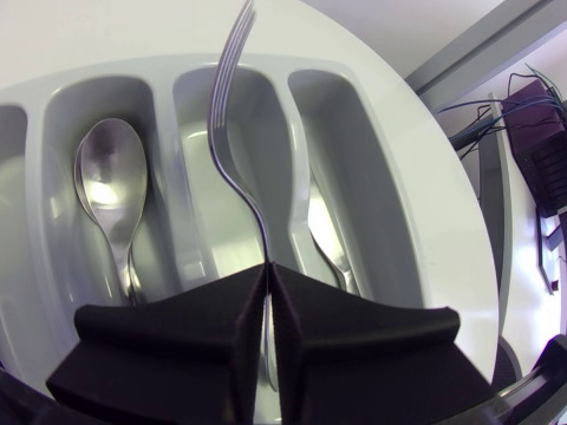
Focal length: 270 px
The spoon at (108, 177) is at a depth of 11.8 centimetres.
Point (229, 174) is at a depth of 16.6 centimetres.
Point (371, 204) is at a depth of 17.8 centimetres.
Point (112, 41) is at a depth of 15.5 centimetres.
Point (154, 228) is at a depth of 13.7 centimetres.
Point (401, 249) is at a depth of 16.5 centimetres.
